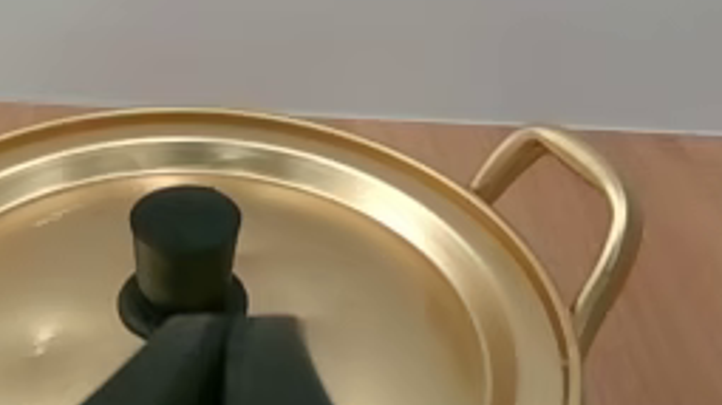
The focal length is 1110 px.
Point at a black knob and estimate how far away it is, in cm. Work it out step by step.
Pixel: (185, 225)
Opposite edges: (133, 262), (232, 255)
Span in pixels = sqrt((232 - 133)**2 + (262 - 255)**2) = 99 px
True span ~ 2.0 cm
Distance = focal length * true span / span in pixels = 1110 * 2.0 / 99 = 22.4 cm
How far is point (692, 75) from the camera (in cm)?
46.2
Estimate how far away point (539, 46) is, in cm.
44.9
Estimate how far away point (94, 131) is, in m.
0.292
